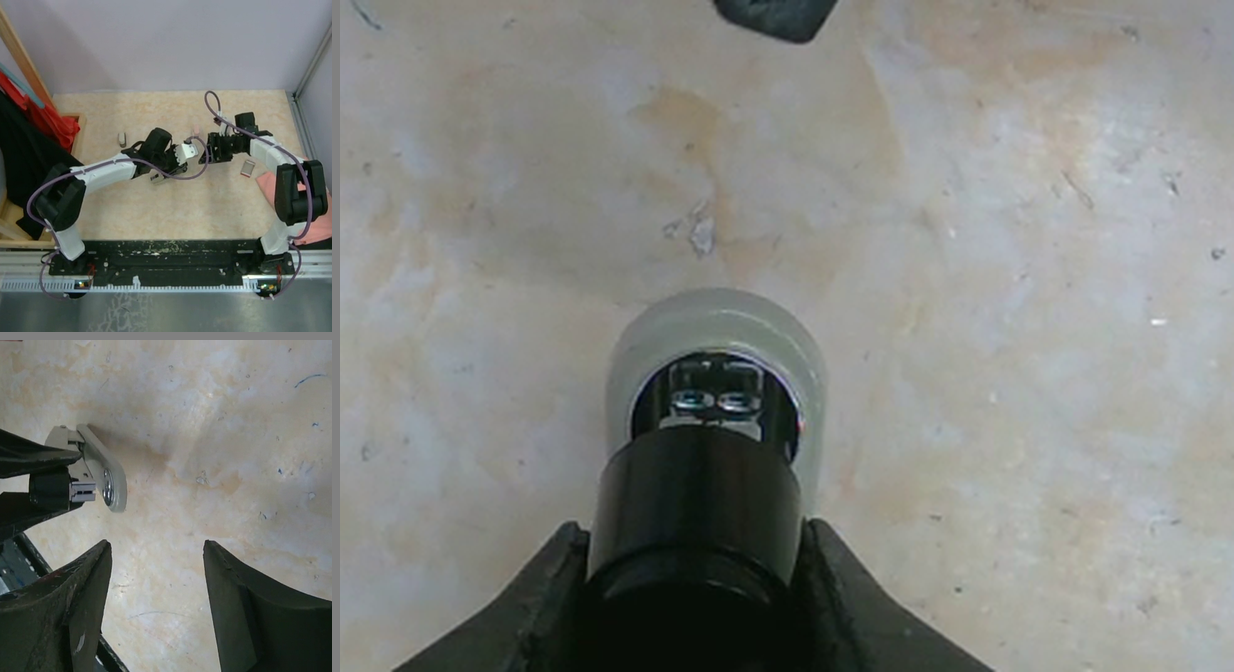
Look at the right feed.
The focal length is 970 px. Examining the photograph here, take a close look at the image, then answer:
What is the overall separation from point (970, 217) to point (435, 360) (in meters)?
0.128

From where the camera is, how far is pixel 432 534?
22.3cm

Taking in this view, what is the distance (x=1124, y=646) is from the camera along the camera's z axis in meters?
0.213

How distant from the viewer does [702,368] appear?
15.2 cm

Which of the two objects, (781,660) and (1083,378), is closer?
(781,660)

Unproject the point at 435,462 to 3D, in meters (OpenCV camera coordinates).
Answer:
(-0.084, 0.030, 0.224)

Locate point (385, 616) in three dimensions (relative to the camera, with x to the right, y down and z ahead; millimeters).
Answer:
(-98, 68, 223)

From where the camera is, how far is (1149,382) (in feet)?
0.708

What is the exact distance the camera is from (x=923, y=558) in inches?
8.52

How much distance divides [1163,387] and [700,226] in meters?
0.107

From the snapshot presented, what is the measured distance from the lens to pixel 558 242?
0.224 meters

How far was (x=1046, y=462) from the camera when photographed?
0.216m

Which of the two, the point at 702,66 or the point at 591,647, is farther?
the point at 702,66

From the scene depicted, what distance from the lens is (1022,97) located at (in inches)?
8.66

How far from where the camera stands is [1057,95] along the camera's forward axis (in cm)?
21.9

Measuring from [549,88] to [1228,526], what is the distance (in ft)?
0.589

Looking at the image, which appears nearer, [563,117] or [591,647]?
[591,647]

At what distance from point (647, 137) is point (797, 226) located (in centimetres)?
4.0

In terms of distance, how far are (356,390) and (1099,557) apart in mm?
176

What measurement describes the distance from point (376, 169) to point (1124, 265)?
0.566 ft

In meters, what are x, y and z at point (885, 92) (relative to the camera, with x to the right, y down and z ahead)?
(0.021, -0.053, 0.222)
